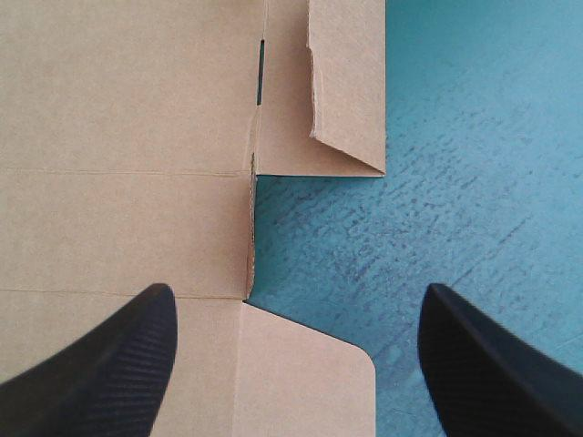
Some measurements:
**Question:** I want to know how far the point at column 255, row 187 is from the camera.
[A] 587mm
[B] 133mm
[C] 358mm
[D] 218mm
**Answer:** C

**Question:** Has the point at column 567, row 223 got more than 560mm of space between it and the camera?
[A] No
[B] Yes
**Answer:** A

**Question:** Need depth of the point at column 362, row 126 from the camera.
[A] 320mm
[B] 173mm
**Answer:** A

**Question:** What's the z-distance of the point at column 56, row 321 from the camera?
[A] 201mm
[B] 117mm
[C] 345mm
[D] 594mm
**Answer:** C

